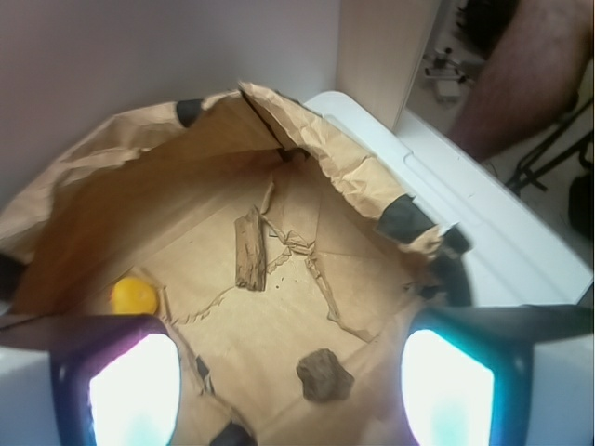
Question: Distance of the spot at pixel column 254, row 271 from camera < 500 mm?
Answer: Yes.

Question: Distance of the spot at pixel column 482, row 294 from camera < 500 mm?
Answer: Yes.

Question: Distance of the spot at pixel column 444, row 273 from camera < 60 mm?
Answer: No.

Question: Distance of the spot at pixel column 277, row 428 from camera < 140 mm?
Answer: No.

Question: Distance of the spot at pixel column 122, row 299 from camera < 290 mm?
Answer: Yes.

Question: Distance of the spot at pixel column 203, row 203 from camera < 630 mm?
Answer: Yes.

